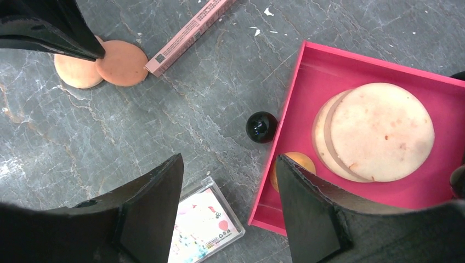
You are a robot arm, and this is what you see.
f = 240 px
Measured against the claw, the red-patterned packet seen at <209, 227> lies left.
